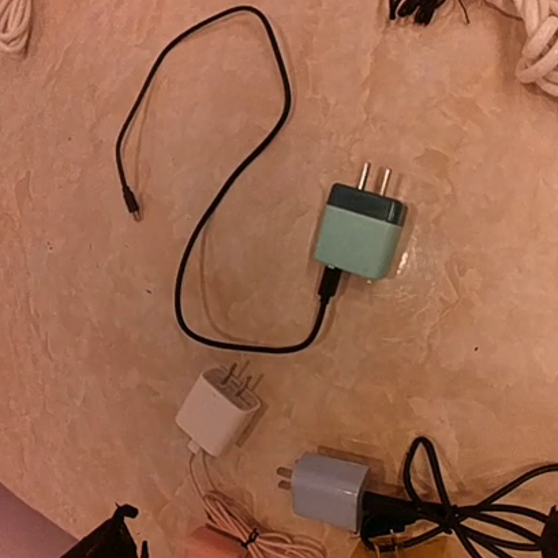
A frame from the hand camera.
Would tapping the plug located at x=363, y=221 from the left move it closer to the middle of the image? no
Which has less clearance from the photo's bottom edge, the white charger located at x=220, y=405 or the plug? the white charger
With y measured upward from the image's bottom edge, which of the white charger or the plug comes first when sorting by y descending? the plug
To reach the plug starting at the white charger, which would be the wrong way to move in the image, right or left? left
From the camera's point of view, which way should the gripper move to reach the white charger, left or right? left
